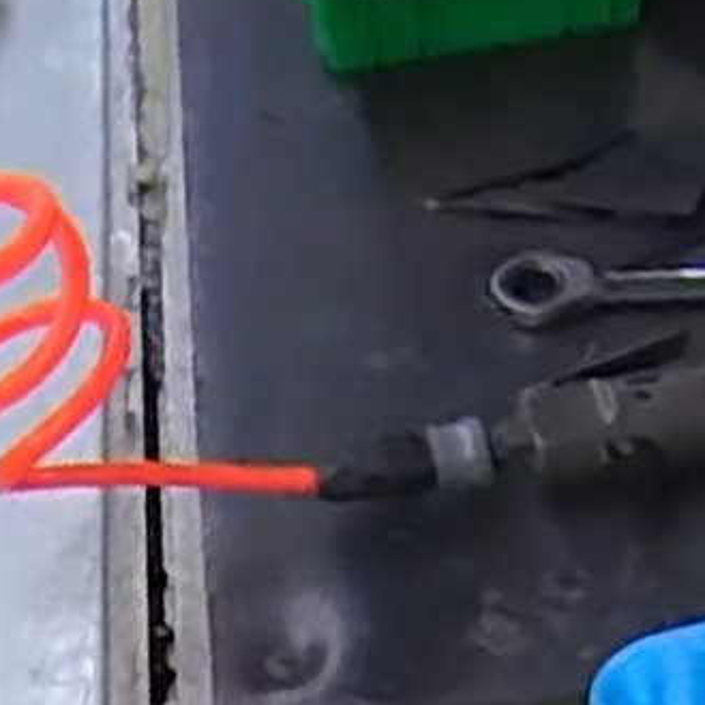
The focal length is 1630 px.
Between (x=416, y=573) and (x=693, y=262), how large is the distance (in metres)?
0.20

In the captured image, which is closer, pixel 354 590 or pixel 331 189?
pixel 354 590

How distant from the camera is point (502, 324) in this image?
677 mm

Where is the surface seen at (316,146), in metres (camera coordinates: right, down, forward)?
(-0.017, -0.094, 0.754)

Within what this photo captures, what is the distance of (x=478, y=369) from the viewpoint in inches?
26.31

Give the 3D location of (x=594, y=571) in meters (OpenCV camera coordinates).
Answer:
(0.085, 0.077, 0.571)

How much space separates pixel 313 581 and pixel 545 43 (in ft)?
1.06

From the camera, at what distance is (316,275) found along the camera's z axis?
2.272 feet

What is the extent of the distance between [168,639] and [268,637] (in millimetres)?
48

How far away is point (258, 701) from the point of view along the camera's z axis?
55.1 centimetres

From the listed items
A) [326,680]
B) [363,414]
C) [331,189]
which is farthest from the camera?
[331,189]

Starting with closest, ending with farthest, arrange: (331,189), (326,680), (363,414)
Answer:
(326,680), (363,414), (331,189)

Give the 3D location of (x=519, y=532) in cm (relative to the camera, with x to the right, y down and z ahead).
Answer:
(6.0, 6.5, 58.4)

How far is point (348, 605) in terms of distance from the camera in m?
0.57

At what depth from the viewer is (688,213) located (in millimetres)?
707

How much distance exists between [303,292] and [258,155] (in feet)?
0.32

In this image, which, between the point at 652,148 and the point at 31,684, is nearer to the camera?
the point at 31,684

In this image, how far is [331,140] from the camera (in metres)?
0.76

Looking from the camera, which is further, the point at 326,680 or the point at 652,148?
the point at 652,148

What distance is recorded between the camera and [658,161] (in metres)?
0.71

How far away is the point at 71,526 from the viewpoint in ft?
2.05

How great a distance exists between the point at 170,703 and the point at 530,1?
374mm

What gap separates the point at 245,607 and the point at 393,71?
0.33 metres
